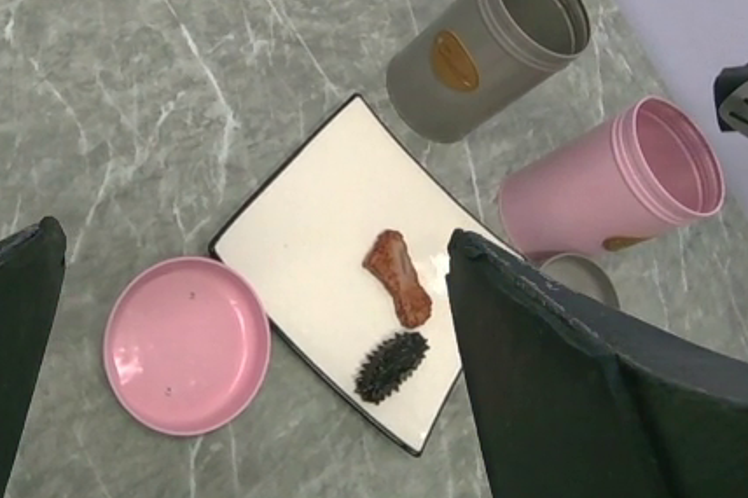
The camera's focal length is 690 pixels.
- width across the pink lid at (187,336): 10.9cm
- closer: the grey cup at (498,16) or the pink lid at (187,336): the pink lid
